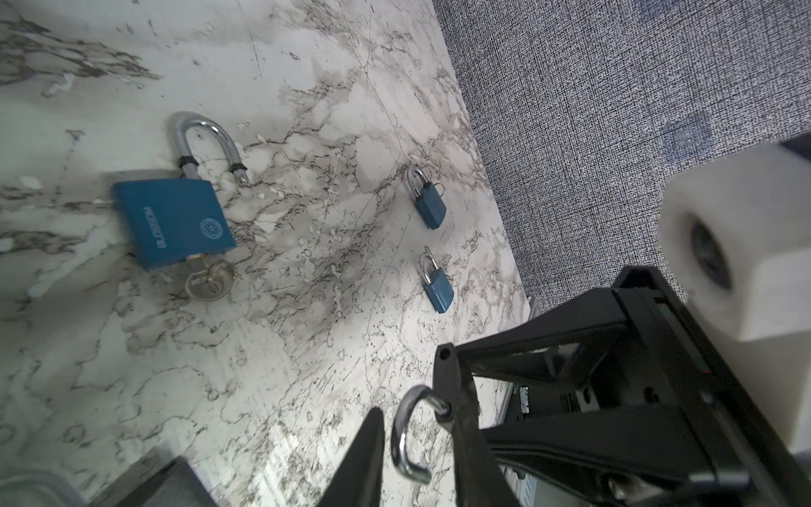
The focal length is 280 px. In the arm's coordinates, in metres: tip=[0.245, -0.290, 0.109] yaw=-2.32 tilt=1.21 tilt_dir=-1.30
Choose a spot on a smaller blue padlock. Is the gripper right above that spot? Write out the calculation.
Smaller blue padlock: pixel (437, 284)
Going straight down, the gripper lands at: (415, 423)
Gap right in the image ≈ 0.161 m
Gap up in the image ≈ 0.118 m
Image right, in the arm's axes = (cos(yaw), sin(yaw)) = (cos(-2.32), sin(-2.32)) = (-0.681, -0.732)
Image up, in the arm's axes = (-sin(yaw), cos(yaw)) = (0.732, -0.681)
Move = gap right × image right + gap up × image up = 0.161 × (-0.681, -0.732) + 0.118 × (0.732, -0.681) = (-0.023, -0.198) m
Target = tip + move = (0.245, -0.290) + (-0.023, -0.198) = (0.222, -0.488) m
Distance to move = √((-0.023)² + (-0.198)²) = 0.199 m
Lined up (within 0.02 m)? 0.199 ≥ 0.02, so no
